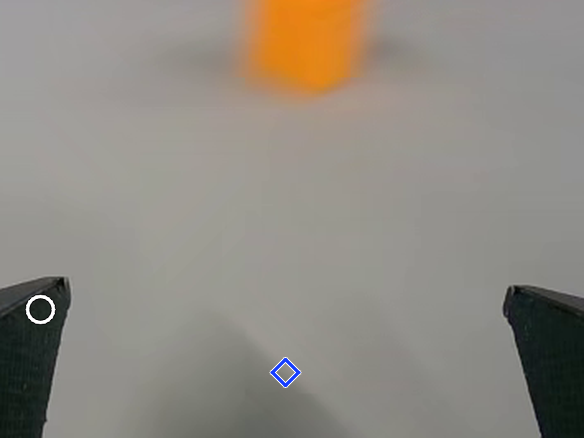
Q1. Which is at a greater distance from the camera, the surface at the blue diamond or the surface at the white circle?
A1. surface at the blue diamond

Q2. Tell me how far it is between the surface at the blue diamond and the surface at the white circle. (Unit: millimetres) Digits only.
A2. 59

